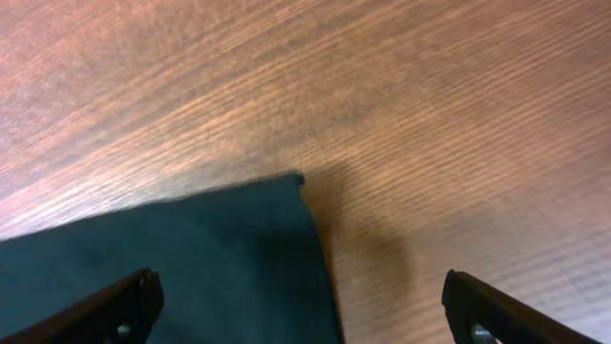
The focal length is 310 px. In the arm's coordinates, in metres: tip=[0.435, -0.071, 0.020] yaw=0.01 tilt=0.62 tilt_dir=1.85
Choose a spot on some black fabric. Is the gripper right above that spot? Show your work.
Black fabric: pixel (227, 243)
Where the gripper would land: (315, 271)
Error right in the picture ≈ -0.038 m
Error up in the picture ≈ 0.009 m
Picture right, in the arm's axes = (cos(yaw), sin(yaw)) = (cos(0.01), sin(0.01)) = (1.000, 0.010)
Picture up, in the arm's axes = (-sin(yaw), cos(yaw)) = (-0.010, 1.000)
Move = error right · picture right + error up · picture up = -0.038 · (1.000, 0.010) + 0.009 · (-0.010, 1.000) = (-0.038, 0.009) m
New position = tip + move = (0.435, -0.071) + (-0.038, 0.009) = (0.397, -0.062) m
Length of the move = √((-0.038)² + 0.009²) = 0.039 m
Lined up (within 0.02 m)? 0.039 ≥ 0.02, so no
